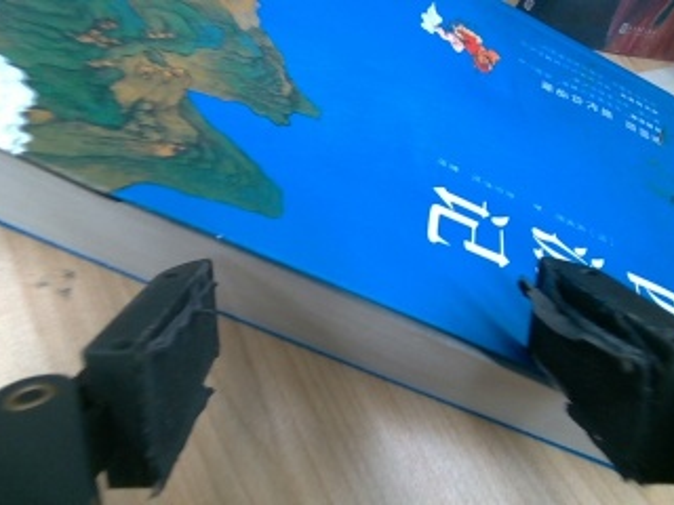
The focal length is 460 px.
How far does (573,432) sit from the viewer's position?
132 millimetres

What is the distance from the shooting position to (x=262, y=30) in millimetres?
131

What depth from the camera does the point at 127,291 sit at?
0.398 feet

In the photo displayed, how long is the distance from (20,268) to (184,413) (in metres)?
0.074

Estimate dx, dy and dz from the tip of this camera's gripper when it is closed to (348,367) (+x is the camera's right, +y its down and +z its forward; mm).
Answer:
(-5, 27, 20)

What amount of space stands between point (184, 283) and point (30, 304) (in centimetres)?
6.1

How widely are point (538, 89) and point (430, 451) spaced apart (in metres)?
0.138

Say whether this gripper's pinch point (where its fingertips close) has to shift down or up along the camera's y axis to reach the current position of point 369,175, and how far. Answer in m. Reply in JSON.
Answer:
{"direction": "up", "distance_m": 0.025}

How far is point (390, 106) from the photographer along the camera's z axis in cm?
13.3

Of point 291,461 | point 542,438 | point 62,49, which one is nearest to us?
point 62,49

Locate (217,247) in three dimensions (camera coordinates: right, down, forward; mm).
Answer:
(-24, -1, 94)

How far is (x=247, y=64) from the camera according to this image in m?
0.121

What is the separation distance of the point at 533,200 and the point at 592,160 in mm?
41

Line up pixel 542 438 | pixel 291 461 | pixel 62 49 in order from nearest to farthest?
pixel 62 49 < pixel 291 461 < pixel 542 438

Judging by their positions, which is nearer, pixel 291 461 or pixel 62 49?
pixel 62 49

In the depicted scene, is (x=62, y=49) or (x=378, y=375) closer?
(x=62, y=49)

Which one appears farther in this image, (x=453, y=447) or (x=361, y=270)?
(x=453, y=447)

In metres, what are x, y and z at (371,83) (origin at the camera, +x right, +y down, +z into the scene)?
(0.010, -0.051, 0.137)

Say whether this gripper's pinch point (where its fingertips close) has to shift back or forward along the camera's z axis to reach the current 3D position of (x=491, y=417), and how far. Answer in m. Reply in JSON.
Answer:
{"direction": "forward", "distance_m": 0.026}

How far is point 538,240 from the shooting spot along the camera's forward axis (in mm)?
122

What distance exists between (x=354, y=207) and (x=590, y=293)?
4.8cm

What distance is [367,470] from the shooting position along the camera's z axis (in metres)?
0.121

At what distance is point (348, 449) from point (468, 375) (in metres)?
0.038

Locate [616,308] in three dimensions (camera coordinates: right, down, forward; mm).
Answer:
(45, 9, 74)

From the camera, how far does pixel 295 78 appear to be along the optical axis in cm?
12.2

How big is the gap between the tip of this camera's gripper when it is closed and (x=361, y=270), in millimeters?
4

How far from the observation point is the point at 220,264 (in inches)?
3.71
